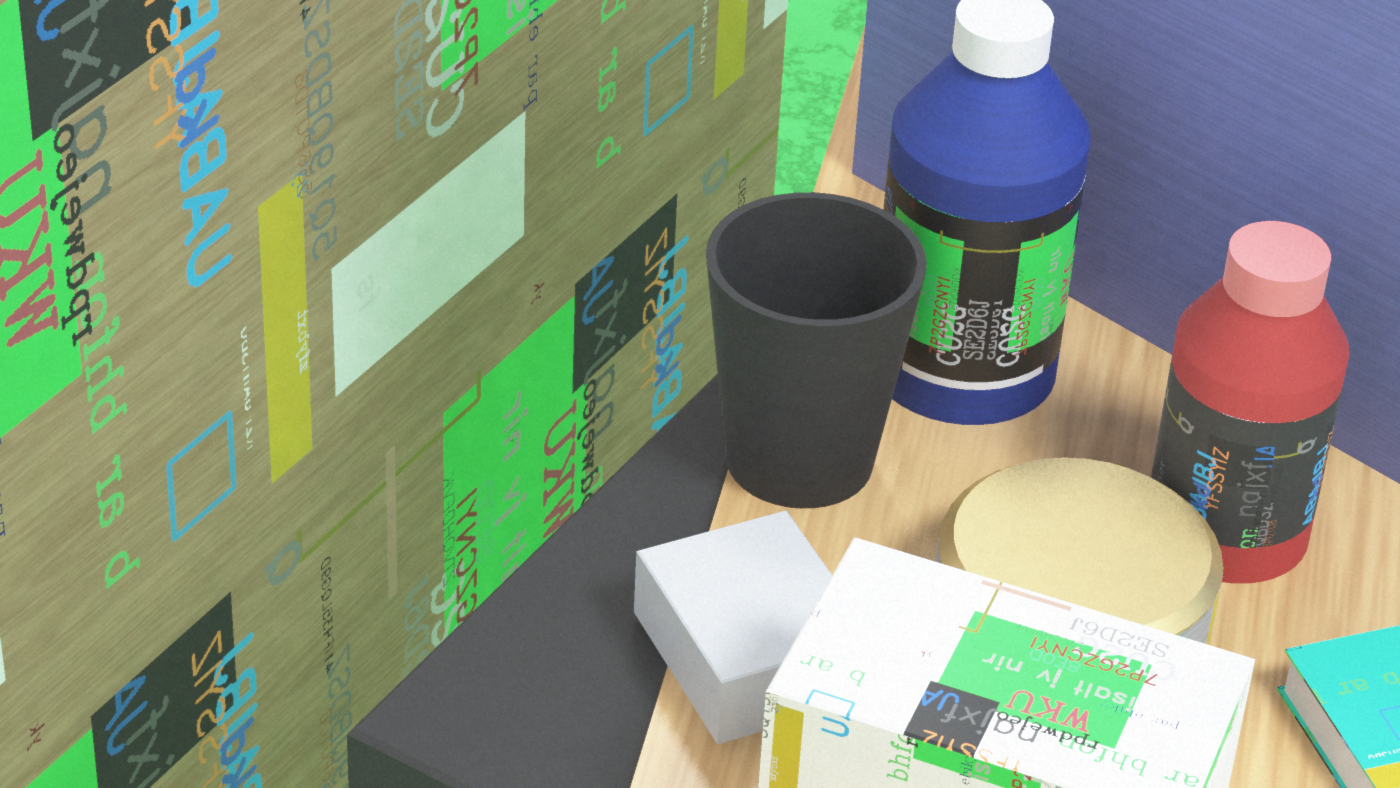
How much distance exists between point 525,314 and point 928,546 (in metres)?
0.68

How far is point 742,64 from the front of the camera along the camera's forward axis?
1814mm

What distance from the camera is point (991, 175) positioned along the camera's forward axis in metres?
1.03

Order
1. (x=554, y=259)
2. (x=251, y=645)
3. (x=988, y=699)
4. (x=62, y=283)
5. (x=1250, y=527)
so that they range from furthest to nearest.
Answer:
(x=554, y=259) > (x=251, y=645) > (x=62, y=283) > (x=1250, y=527) > (x=988, y=699)

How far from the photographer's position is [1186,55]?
105.7 cm

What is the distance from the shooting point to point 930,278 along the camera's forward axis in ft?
3.47

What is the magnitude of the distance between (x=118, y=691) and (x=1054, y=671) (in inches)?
27.57

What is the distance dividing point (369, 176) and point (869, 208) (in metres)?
0.52

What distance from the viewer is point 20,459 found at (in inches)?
53.43

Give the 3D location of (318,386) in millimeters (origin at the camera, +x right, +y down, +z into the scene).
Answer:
(-177, -3, 1546)

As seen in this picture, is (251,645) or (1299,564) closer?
(1299,564)

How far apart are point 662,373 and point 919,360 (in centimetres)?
80.3

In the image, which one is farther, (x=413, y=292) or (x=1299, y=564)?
(x=413, y=292)

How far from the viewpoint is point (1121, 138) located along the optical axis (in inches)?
43.06

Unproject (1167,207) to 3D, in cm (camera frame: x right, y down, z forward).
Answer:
(15.3, -6.1, 109.3)

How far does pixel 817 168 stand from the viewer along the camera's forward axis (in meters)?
2.47

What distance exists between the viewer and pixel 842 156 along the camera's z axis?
1204 millimetres
